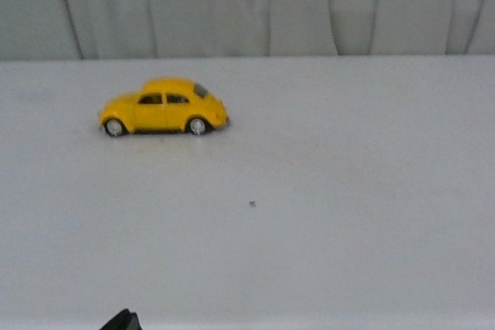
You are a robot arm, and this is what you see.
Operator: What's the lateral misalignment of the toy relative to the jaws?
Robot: Left: 11.5 cm
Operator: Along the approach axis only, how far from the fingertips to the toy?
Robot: Approximately 38.8 cm
